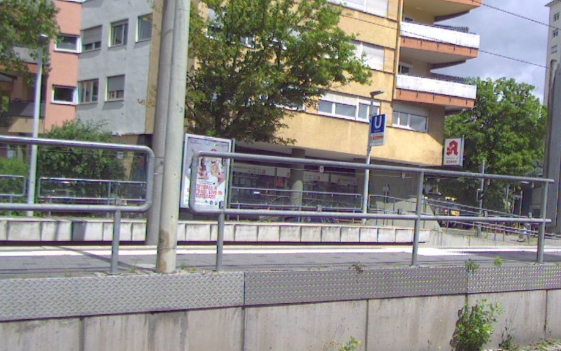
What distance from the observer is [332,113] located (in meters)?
31.4

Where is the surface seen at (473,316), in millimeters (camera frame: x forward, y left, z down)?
(5808, -1919, 1339)

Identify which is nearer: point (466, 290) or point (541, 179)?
point (466, 290)

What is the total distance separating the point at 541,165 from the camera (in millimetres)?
6703

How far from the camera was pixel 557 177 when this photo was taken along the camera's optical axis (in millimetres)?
6607

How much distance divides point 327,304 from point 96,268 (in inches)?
74.6

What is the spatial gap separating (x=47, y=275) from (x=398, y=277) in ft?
9.81

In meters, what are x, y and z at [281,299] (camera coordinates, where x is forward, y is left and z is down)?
(4.85, -0.01, 0.97)

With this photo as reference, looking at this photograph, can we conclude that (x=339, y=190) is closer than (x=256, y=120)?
No

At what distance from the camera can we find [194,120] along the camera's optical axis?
28179 mm

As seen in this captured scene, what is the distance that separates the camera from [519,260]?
641 centimetres

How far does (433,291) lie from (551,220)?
1.92 metres

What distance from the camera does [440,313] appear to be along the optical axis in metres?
5.67

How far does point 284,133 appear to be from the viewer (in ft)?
98.7

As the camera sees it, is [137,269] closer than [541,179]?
Yes

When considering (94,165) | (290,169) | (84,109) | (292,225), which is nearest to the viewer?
(292,225)

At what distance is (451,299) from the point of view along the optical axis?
5.75 metres

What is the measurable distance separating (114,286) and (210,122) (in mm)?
24039

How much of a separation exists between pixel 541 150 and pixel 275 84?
62.9 feet

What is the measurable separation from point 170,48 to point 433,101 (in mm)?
31444

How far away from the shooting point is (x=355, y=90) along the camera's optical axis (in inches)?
1261

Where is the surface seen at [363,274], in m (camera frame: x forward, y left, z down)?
(5.23, -0.73, 0.83)

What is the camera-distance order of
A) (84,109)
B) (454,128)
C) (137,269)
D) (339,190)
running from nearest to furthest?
(137,269)
(84,109)
(339,190)
(454,128)
